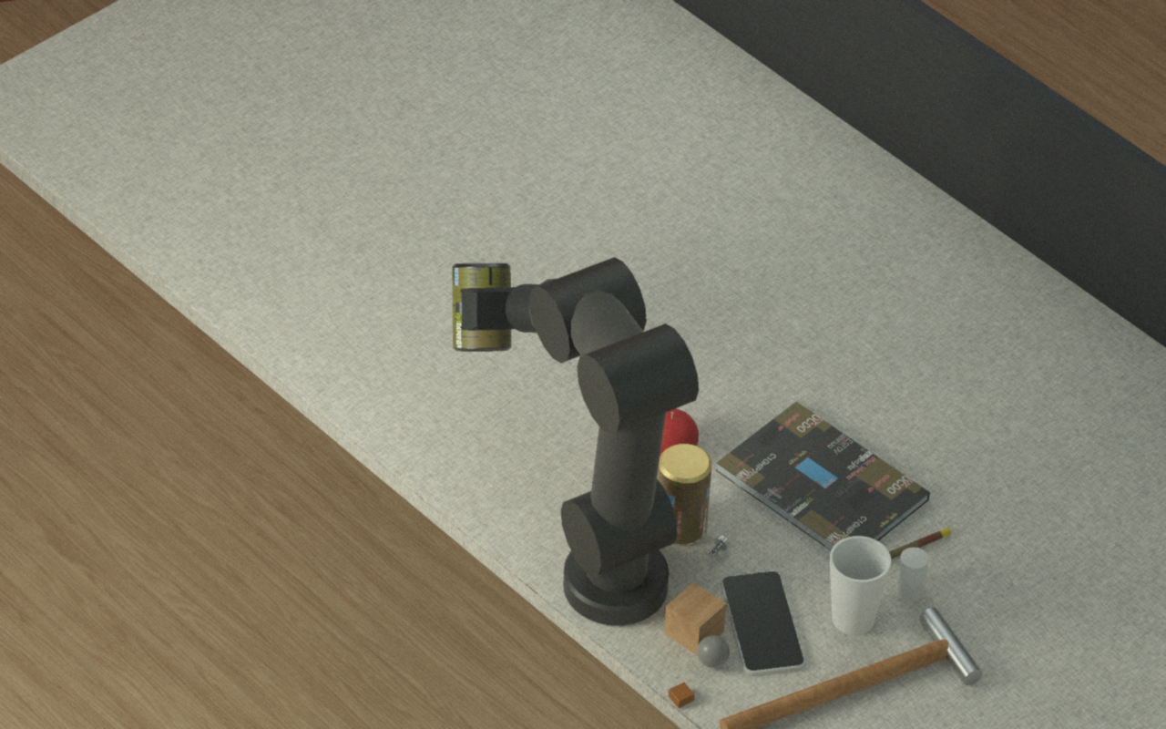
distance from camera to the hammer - 494 centimetres
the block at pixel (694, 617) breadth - 7 centimetres
